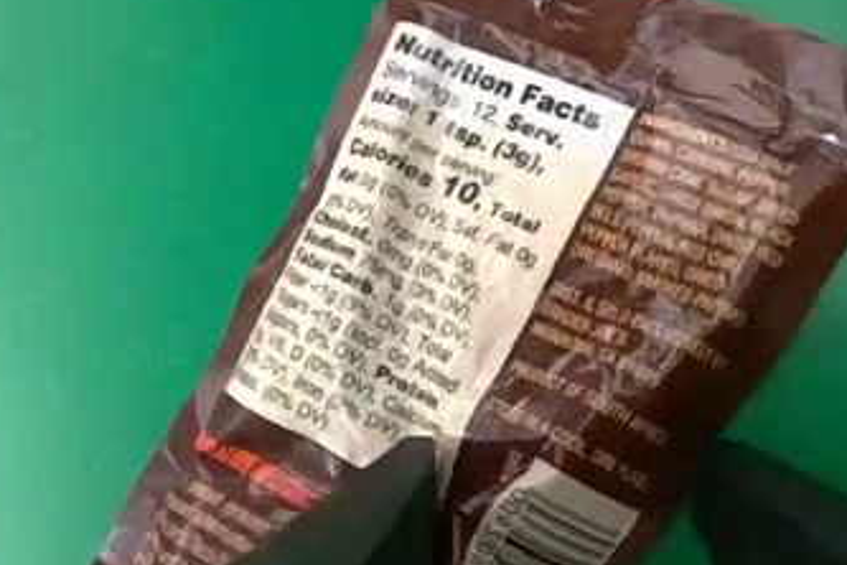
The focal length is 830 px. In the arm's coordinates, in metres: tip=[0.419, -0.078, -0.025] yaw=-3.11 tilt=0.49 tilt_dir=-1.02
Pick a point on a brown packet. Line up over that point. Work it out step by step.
Brown packet: at (545, 296)
Going straight down, the gripper lands at: (577, 470)
Gap right in the image ≈ 0.000 m
Gap up in the image ≈ 0.022 m
Image right, in the arm's axes = (cos(yaw), sin(yaw)) = (cos(-3.11), sin(-3.11)) = (-1.000, -0.032)
Image up, in the arm's axes = (-sin(yaw), cos(yaw)) = (0.032, -1.000)
Move = gap right · image right + gap up · image up = 0.000 · (-1.000, -0.032) + 0.022 · (0.032, -1.000) = (0.001, -0.022) m
Target = tip + move = (0.419, -0.078) + (0.001, -0.022) = (0.420, -0.100) m
Distance to move = √(0.001² + (-0.022)²) = 0.022 m
Lined up before the move (within 0.02 m)? 0.022 ≥ 0.02, so no
